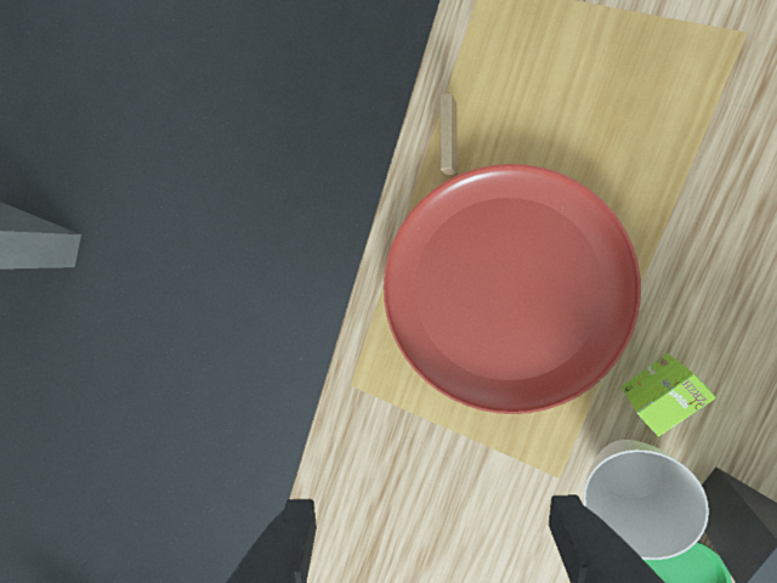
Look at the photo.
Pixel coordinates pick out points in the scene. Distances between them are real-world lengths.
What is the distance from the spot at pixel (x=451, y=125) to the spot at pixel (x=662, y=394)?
29.8 centimeters.

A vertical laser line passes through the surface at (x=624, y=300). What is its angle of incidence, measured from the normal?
27 deg.

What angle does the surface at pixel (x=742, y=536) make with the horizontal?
90 deg.

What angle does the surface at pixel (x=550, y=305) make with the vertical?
90 deg.

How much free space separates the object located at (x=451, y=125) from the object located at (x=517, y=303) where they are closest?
0.5 centimeters.

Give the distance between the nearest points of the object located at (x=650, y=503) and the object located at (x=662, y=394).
1.6 centimeters.

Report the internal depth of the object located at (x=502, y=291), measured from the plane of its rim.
1.6 centimeters.

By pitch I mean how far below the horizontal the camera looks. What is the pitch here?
72 deg.

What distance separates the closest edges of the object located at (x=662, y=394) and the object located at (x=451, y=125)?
26.3 centimeters.

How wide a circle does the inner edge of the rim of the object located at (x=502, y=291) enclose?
24.1 centimeters.

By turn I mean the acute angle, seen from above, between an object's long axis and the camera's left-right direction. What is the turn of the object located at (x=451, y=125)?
89 deg.

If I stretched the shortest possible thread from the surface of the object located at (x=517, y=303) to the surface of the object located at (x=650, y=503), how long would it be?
5.0 centimeters.

